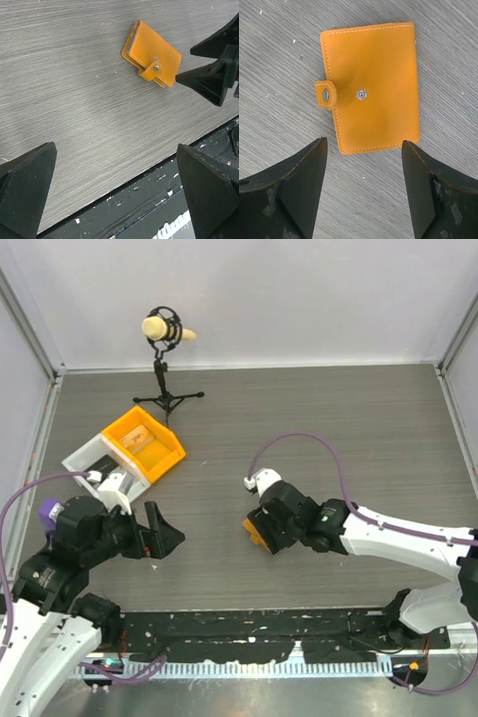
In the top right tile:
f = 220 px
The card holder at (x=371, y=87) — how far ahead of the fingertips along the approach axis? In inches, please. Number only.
2.0
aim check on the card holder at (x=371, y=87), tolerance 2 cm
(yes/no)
Yes.
